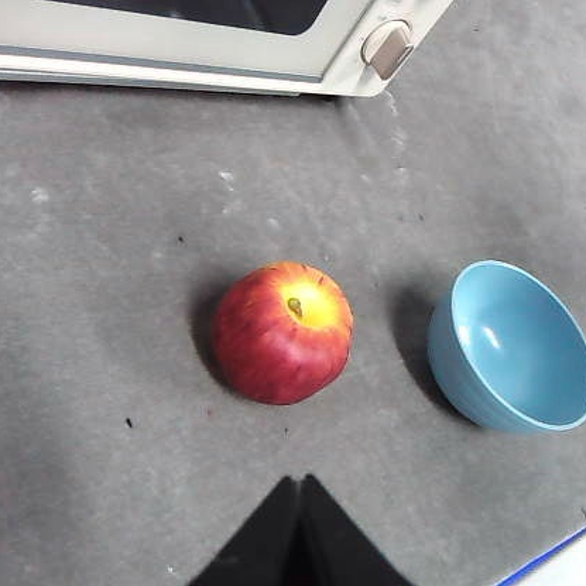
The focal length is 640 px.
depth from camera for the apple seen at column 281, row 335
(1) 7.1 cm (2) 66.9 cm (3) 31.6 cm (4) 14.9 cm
(3)
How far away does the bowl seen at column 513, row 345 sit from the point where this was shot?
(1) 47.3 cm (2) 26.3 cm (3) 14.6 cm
(1)
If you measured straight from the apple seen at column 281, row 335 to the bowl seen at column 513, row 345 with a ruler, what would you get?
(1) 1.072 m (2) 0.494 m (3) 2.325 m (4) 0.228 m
(4)
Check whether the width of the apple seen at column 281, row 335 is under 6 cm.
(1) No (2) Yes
(1)
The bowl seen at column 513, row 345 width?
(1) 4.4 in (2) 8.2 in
(1)
